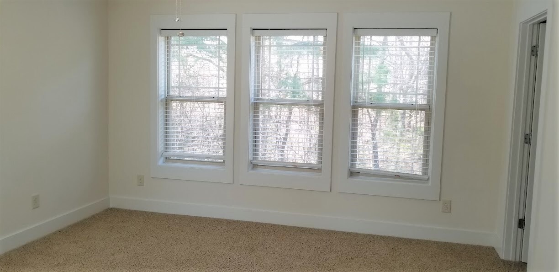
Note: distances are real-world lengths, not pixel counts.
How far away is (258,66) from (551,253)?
2.76 m

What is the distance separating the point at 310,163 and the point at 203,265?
4.76ft

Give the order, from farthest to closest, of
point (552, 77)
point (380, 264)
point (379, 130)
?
point (379, 130), point (380, 264), point (552, 77)

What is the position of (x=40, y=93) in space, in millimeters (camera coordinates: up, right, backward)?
(352, -1981, -3391)

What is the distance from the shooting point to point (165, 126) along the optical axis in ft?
13.9

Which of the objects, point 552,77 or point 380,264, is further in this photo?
point 380,264

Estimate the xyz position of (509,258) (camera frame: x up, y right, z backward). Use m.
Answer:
(-0.98, 1.84, -3.27)

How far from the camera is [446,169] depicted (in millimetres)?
3600

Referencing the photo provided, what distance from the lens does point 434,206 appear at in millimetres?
3664

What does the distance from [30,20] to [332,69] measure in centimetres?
253

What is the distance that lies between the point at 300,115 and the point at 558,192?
2193 millimetres

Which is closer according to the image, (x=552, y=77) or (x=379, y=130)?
(x=552, y=77)

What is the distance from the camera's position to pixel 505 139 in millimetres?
3375

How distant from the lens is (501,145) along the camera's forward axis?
347 centimetres

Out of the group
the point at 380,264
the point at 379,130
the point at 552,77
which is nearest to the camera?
the point at 552,77

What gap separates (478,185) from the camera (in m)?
3.55

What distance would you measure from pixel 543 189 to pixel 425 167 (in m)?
1.25

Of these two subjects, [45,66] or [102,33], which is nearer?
[45,66]

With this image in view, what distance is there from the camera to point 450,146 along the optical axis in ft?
11.7

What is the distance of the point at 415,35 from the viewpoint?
141 inches

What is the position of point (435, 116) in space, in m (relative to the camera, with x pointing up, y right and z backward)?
(0.17, 1.36, -3.56)

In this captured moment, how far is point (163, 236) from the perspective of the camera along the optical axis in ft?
11.8

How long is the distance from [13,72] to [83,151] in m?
1.08
